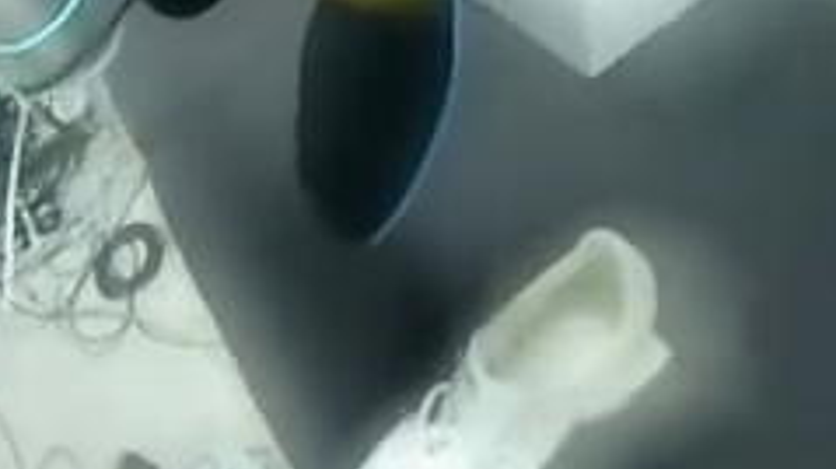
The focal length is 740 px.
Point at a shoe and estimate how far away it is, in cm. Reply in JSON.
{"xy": [498, 421], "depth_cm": 40.7}
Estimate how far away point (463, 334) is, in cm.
55.8
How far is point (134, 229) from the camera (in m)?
1.711
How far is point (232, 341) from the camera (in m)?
0.601
